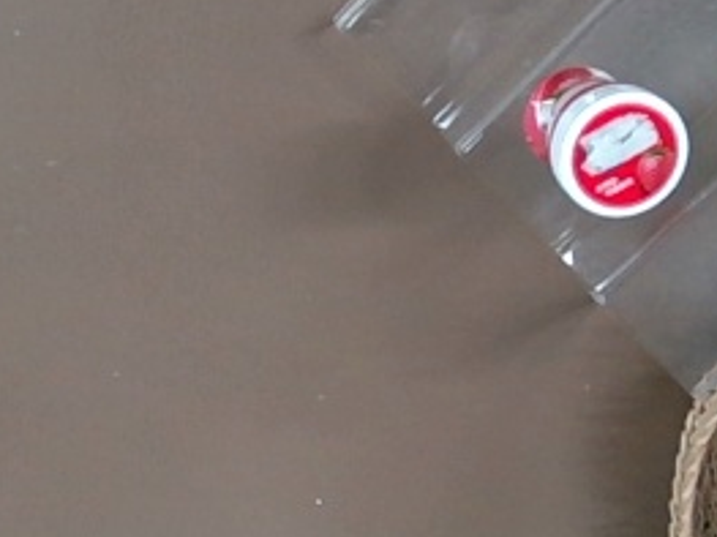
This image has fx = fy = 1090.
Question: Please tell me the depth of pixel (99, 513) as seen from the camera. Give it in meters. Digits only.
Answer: 0.692

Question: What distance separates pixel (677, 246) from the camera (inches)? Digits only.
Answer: 24.1

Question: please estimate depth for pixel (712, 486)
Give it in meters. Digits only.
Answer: 0.670

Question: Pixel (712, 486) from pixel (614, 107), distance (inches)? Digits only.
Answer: 13.3

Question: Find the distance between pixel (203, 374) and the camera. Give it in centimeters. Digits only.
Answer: 66.3

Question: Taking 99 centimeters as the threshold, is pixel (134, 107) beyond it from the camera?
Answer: nope

